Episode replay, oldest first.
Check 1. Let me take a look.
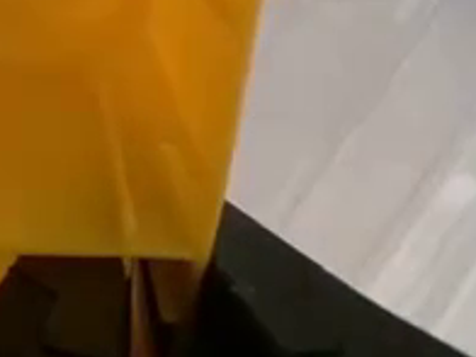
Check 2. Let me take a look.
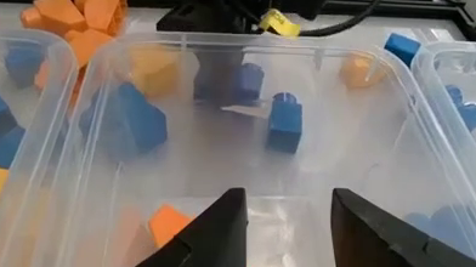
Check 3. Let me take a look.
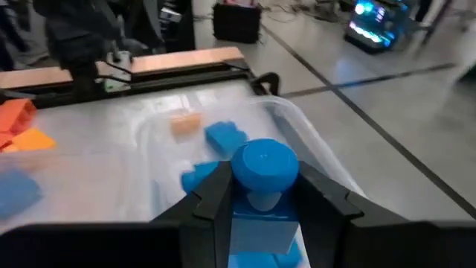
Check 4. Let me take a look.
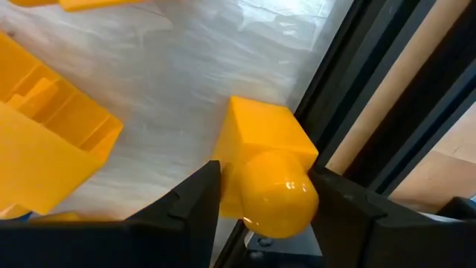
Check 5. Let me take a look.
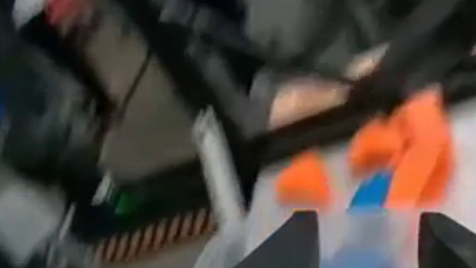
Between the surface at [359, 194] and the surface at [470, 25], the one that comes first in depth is the surface at [470, 25].
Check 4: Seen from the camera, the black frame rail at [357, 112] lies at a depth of 0.122 m.
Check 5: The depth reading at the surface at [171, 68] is 0.606 m.
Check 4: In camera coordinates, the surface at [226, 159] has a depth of 0.107 m.
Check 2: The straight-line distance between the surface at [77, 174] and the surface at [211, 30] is 0.141 m.
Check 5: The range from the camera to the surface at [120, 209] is 0.776 m.
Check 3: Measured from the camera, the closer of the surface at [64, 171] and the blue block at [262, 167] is the blue block at [262, 167].
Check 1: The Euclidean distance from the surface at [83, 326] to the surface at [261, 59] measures 0.258 m.
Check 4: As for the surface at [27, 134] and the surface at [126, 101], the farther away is the surface at [126, 101].
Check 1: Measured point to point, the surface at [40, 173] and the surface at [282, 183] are 0.249 m apart.
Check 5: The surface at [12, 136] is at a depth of 0.723 m.
